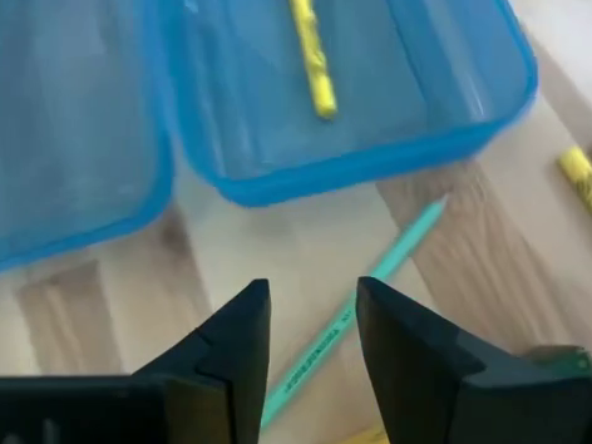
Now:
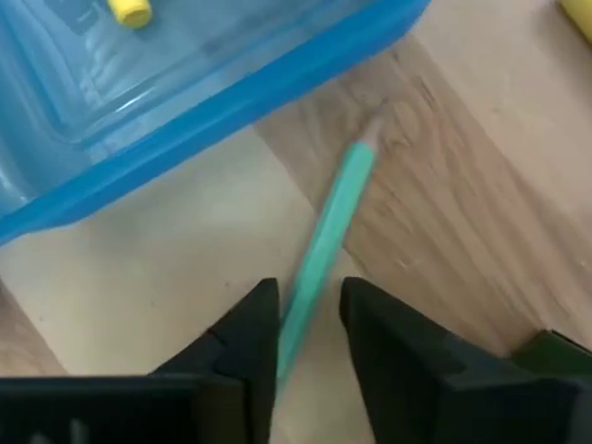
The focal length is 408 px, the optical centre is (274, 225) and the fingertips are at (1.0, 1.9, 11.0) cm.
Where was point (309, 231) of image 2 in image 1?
[389, 246]
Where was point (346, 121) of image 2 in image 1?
[430, 193]
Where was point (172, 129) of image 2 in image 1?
[320, 167]
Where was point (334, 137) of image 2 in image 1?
[421, 200]
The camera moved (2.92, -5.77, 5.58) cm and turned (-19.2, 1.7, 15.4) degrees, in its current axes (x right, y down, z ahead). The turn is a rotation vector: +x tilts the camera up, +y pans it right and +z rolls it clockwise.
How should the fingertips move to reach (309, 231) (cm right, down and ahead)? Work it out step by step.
Same point in image 1: (389, 246)
Lens distortion: small
Without the rotation = (389, 246) rotated by (19.2, -1.7, -15.4) degrees = (364, 76)
Parallax in y = 76 - 231 = -155 px
Pixels from centre = 76 - 225 = -149 px
Depth = (focal length * move down - pixels from centre * move ahead) / parallax = (408 * (-5.77) - (-149) * 5.58) / (-155) = (-2354.16 - (-831.42)) / (-155) = -1522.74 / (-155) = 9.8 cm
Right of the camera = (x - centre x) * depth / focal length = (309 - 274) * 9.8 / 408 = 0.8 cm
Down from the camera = (y - centre y) * depth / focal length = (231 - 225) * 9.8 / 408 = 0.1 cm
From the fingertips = (right, down, depth) - fingertips = (0.8, 0.1, 9.8) - (1.0, 1.9, 11.0) = (-0.2, -1.8, -1.2) cm
Between the fingers? no
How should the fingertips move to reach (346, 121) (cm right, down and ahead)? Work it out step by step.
Same point in image 1: (430, 193)
Lens distortion: small
Without the rotation = (430, 193) rotated by (19.2, -1.7, -15.4) degrees = (397, 4)
Parallax in y = 4 - 121 = -117 px
Pixels from centre = 4 - 225 = -221 px
Depth = (focal length * move down - pixels from centre * move ahead) / parallax = (408 * (-5.77) - (-221) * 5.58) / (-117) = (-2354.16 - (-1233.18)) / (-117) = -1120.98 / (-117) = 9.6 cm
Right of the camera = (x - centre x) * depth / focal length = (346 - 274) * 9.6 / 408 = 1.7 cm
Down from the camera = (y - centre y) * depth / focal length = (121 - 225) * 9.6 / 408 = -2.4 cm
From the fingertips = (right, down, depth) - fingertips = (1.7, -2.4, 9.6) - (1.0, 1.9, 11.0) = (0.7, -4.3, -1.4) cm
Between the fingers? no
